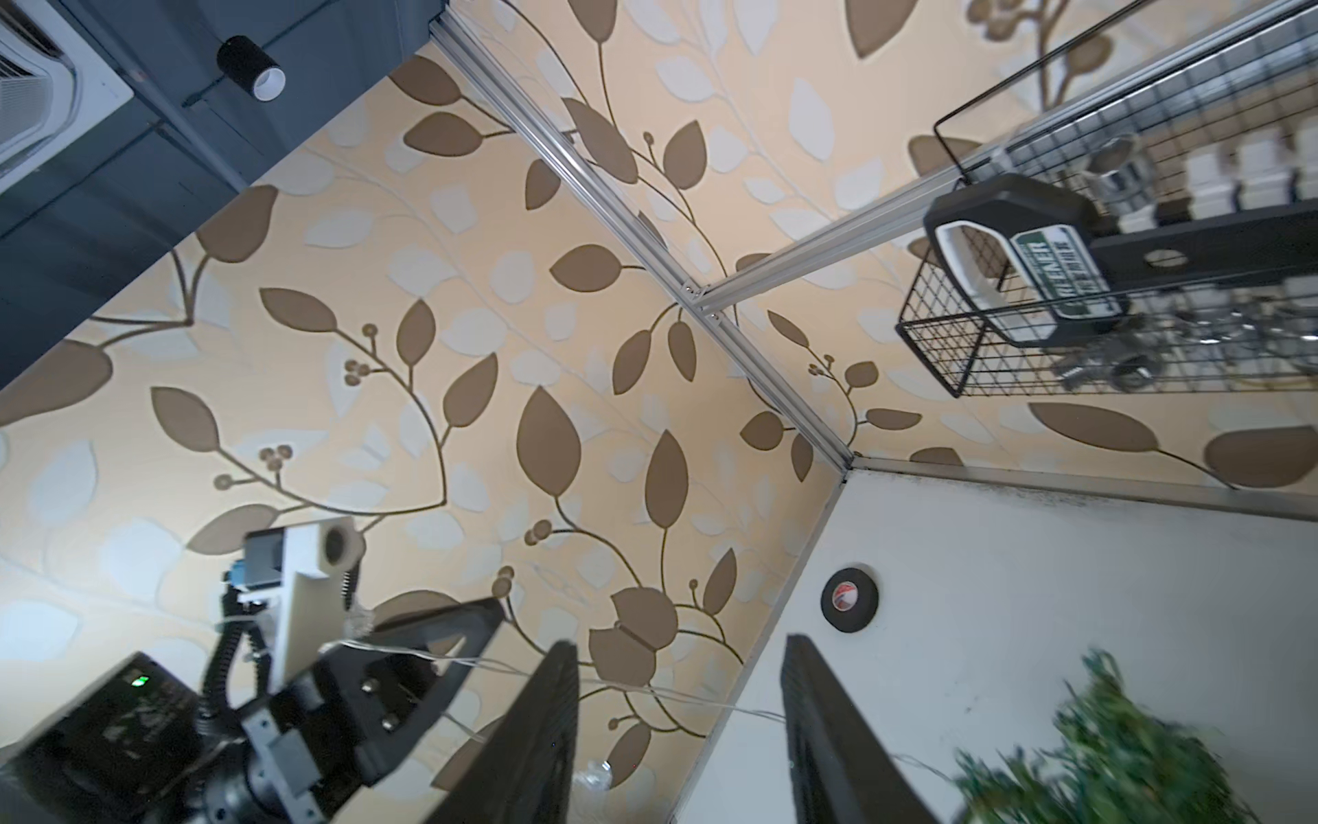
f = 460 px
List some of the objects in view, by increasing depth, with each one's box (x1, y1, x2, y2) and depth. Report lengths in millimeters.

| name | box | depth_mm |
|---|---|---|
| white plug | [1118, 203, 1158, 233] | 210 |
| white plug | [1182, 284, 1231, 310] | 218 |
| black plastic tool | [925, 174, 1128, 346] | 258 |
| black tape roll | [820, 567, 879, 633] | 703 |

